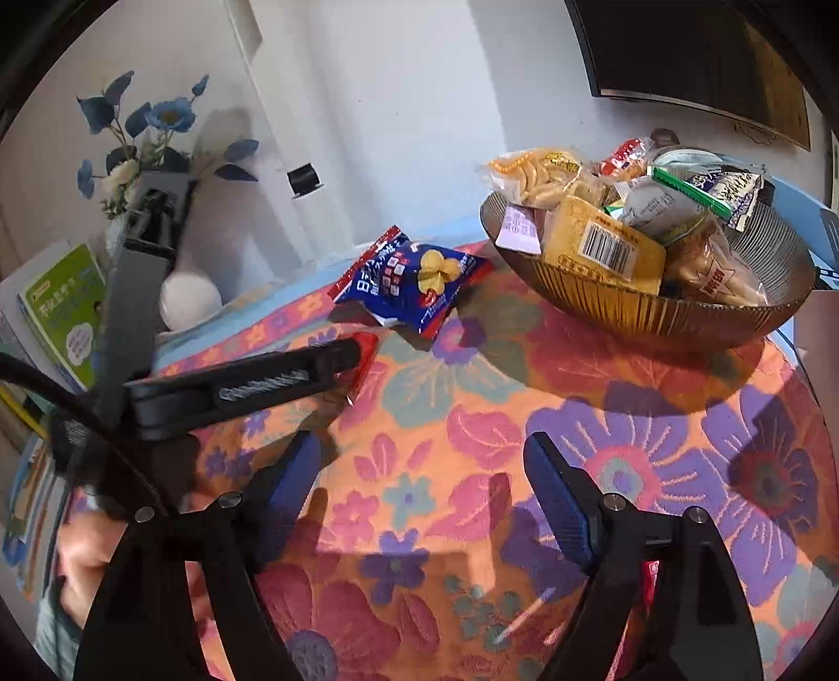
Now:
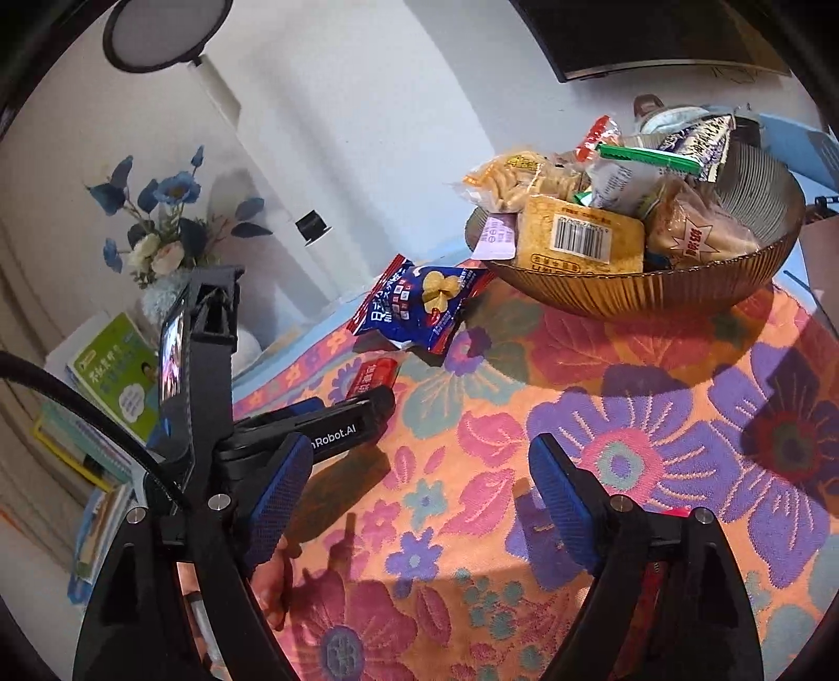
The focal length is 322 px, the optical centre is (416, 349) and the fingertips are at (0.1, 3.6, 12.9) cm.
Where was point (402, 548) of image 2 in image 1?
[381, 549]
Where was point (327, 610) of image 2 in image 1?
[291, 611]
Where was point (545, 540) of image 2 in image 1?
[545, 551]
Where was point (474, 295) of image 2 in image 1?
[472, 283]
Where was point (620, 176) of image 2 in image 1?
[662, 202]
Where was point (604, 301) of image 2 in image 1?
[623, 316]
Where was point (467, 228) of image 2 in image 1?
[483, 212]
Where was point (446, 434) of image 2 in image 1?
[434, 426]
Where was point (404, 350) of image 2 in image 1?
[387, 327]
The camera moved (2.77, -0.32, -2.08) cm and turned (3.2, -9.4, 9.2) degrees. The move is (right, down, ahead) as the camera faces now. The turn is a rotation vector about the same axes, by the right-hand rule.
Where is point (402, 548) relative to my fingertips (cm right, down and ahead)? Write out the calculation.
In image 1: (381, 549)
Lens distortion: significant, but it mostly cancels in the depth
Without the rotation = (381, 549) rotated by (-3.2, 9.4, -9.2) degrees = (469, 575)
Disparity in x = 469 − 402 = 67 px
Pixels from centre = 469 − 416 = 53 px
Depth = (focal length × move right − pixels from centre × move ahead) / disparity = (322 × 2.77 − 53 × (-2.08)) / 67 = (891.94 − (-110.24)) / 67 = 1002.18 / 67 = 15.0 cm
Right of the camera ≈ -0.8 cm
Down from the camera ≈ 10.8 cm
Offset = (right, down, depth) − fingertips = (-0.8, 10.8, 15.0) − (0.1, 3.6, 12.9) = (-0.9, 7.2, 2.1) cm
Between the fingers? no
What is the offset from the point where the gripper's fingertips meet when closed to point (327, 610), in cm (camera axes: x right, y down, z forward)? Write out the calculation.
In image 1: (291, 611)
Lens distortion: significant, but it mostly cancels in the depth
Without the rotation = (291, 611) rotated by (-3.2, 9.4, -9.2) degrees = (388, 644)
Disparity in x = 388 − 327 = 61 px
Pixels from centre = 388 − 416 = -28 px
Depth = (focal length × move right − pixels from centre × move ahead) / disparity = (322 × 2.77 − (-28) × (-2.08)) / 61 = (891.94 − 58.24) / 61 = 833.7 / 61 = 13.7 cm
Right of the camera ≈ -5.2 cm
Down from the camera ≈ 15.3 cm
Offset = (right, down, depth) − fingertips = (-5.2, 15.3, 13.7) − (0.1, 3.6, 12.9) = (-5.3, 11.7, 0.8) cm
Between the fingers? no
